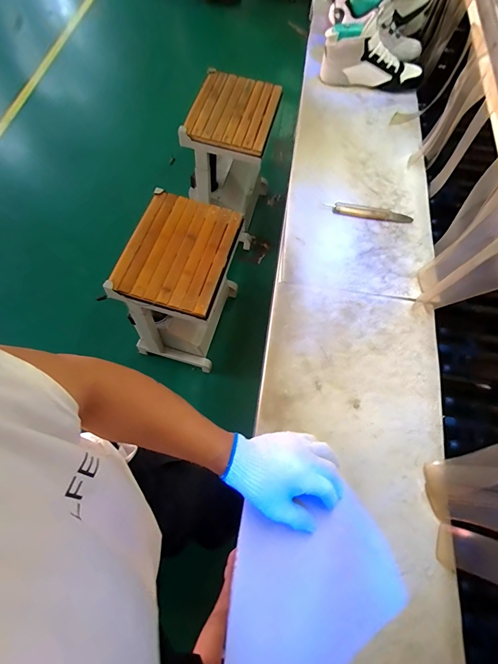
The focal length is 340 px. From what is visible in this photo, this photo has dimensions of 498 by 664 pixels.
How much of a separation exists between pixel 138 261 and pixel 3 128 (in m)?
1.260

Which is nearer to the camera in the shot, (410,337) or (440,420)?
(440,420)

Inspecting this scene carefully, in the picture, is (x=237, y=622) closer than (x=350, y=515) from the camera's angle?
Yes

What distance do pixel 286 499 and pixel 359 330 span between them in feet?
1.027

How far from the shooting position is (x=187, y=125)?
1.134m

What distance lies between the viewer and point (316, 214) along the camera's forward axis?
72.0cm

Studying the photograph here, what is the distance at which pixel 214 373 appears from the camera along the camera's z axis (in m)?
1.320

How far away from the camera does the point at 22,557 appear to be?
0.711 feet

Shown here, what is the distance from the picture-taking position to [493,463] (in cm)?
41.8

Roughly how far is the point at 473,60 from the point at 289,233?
0.474m

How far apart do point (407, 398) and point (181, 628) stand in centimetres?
68.9

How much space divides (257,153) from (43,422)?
1153 millimetres

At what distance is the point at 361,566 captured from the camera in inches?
18.40

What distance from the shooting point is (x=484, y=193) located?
567 millimetres

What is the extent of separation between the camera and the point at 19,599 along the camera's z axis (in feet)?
0.667

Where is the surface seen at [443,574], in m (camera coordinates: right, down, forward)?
(0.264, 0.330, 0.464)

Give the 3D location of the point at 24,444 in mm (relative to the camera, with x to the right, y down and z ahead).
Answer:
(-165, 82, 250)

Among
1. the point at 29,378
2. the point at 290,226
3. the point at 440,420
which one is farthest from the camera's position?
the point at 290,226

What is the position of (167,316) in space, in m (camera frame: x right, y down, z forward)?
(-0.270, -0.051, 1.136)

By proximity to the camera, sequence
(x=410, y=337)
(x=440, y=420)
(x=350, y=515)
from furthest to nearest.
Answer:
(x=410, y=337), (x=440, y=420), (x=350, y=515)

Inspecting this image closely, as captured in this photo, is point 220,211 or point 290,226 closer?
point 290,226

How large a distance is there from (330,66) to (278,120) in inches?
50.74

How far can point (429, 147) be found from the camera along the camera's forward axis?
793 mm
